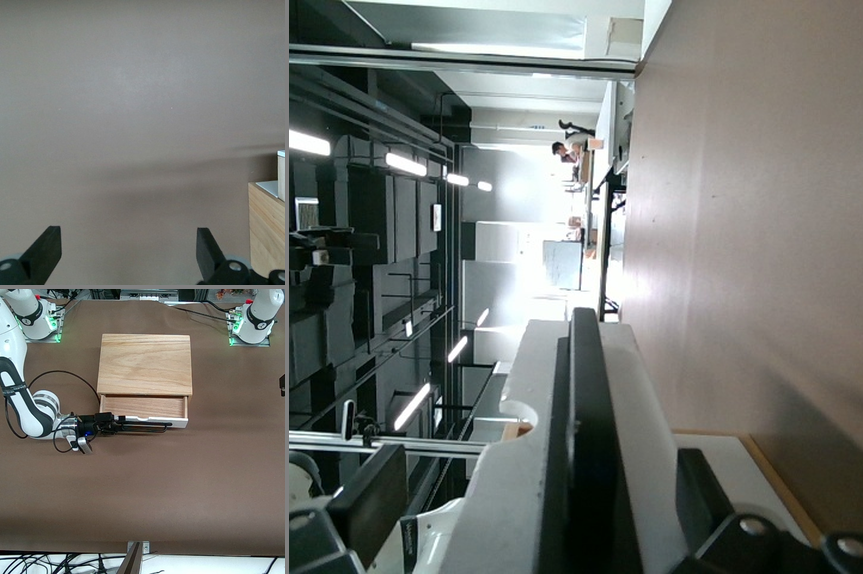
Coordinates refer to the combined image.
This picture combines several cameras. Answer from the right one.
i need the depth for the panel at column 635, row 468

16.1 centimetres

Which one is more in the foreground, the spot at pixel column 696, row 363 or the spot at pixel column 853, row 173?

The spot at pixel column 853, row 173

Judging from the image, how far is the panel at column 635, row 468 from the spot at pixel column 807, row 94?

29.5 centimetres

What's the distance to the spot at pixel column 703, row 489 from the camera position?

12.1 centimetres

What depth would a depth sensor at the camera report for the spot at pixel column 690, row 494?

13.0 centimetres

If I'm looking through this camera, how far away is the spot at pixel column 673, row 250?

72.6 centimetres

Please determine how far apart the spot at pixel column 853, row 173 and the spot at pixel column 690, row 494 are.

22.4 centimetres

Depth estimate for the spot at pixel column 807, row 94, please.

32.5 centimetres

